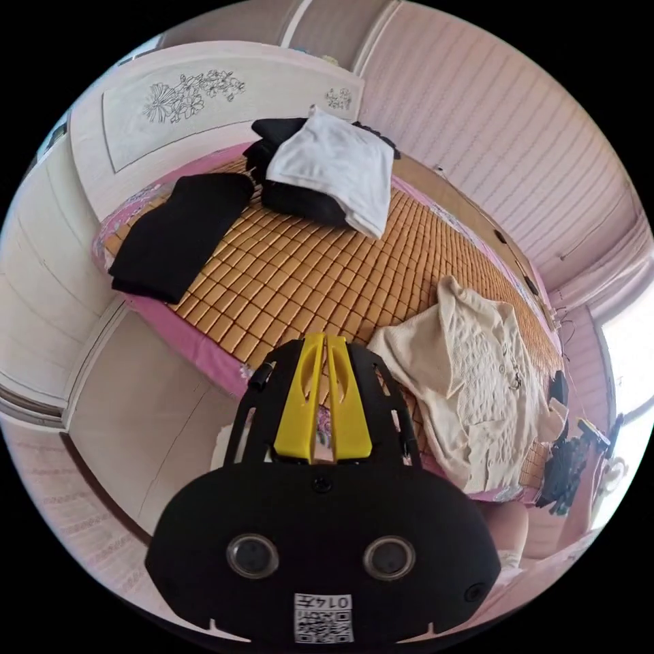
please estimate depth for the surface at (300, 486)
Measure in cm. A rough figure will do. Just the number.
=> 4
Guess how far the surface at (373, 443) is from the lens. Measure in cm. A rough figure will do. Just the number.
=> 6
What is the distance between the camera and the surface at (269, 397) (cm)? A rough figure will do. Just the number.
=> 8
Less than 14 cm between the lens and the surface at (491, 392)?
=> no
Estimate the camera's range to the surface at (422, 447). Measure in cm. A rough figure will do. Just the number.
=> 28
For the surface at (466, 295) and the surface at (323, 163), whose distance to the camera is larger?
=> surface at (466, 295)
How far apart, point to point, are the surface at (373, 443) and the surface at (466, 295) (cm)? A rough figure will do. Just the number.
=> 52
